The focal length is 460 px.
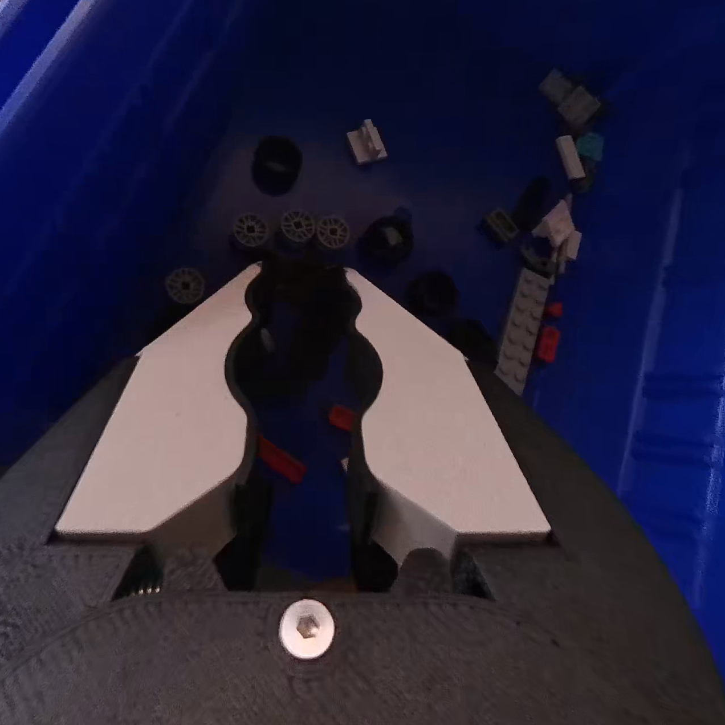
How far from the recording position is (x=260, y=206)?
0.636ft

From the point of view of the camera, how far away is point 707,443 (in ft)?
0.534

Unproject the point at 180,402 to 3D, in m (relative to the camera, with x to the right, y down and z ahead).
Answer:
(-0.034, 0.007, 0.082)

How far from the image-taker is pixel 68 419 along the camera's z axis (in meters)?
0.076

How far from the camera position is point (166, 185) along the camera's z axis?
0.501 feet

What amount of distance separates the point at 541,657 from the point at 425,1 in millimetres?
288

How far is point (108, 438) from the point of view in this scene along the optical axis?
2.91 inches

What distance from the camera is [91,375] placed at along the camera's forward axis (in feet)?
0.517

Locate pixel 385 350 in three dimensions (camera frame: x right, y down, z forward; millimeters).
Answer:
(4, -3, 100)

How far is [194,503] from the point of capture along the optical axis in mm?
67

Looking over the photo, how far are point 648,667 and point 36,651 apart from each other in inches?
2.65

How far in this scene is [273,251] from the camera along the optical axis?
0.635 feet

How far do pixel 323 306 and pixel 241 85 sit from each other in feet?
0.389

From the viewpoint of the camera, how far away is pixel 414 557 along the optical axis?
0.214ft

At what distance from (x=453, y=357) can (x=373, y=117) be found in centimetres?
16.8

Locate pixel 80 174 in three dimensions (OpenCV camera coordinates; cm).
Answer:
(-6.9, -4.6, 10.0)
